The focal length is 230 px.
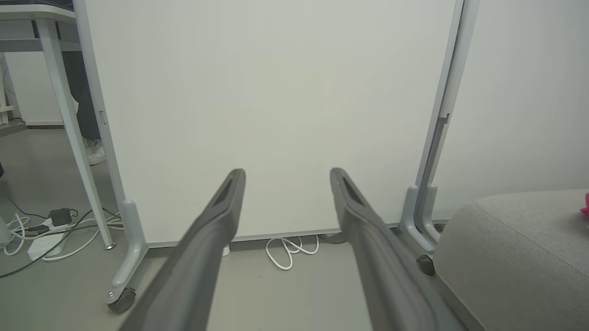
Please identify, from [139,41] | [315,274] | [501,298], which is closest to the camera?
[501,298]

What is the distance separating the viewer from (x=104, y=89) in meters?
0.563

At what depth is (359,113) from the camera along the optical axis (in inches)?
27.30

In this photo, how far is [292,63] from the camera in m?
0.613

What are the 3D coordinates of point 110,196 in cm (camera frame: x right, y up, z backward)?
(-94.2, -19.7, -110.5)

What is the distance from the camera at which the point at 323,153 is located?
2.367 feet

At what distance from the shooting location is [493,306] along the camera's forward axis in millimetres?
439

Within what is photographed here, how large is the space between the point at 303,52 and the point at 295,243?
0.670m

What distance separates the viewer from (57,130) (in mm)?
2240

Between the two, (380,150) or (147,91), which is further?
(380,150)

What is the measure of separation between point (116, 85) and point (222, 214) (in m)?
0.690

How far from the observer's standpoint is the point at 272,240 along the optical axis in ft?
2.895

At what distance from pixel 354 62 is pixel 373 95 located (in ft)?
0.379

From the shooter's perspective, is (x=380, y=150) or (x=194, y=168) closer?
(x=194, y=168)

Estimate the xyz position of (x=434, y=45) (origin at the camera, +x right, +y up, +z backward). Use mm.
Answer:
(409, 335, -655)

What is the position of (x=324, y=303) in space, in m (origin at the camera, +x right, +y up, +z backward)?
(0.081, -0.422, -0.643)

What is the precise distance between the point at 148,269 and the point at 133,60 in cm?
65.1

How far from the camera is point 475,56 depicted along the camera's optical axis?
27.10 inches

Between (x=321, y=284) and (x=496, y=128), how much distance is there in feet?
2.739

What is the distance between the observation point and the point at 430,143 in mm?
780

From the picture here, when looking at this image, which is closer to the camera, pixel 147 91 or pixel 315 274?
pixel 147 91

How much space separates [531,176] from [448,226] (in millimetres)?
696

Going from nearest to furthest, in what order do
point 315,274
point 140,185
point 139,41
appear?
point 139,41 < point 140,185 < point 315,274
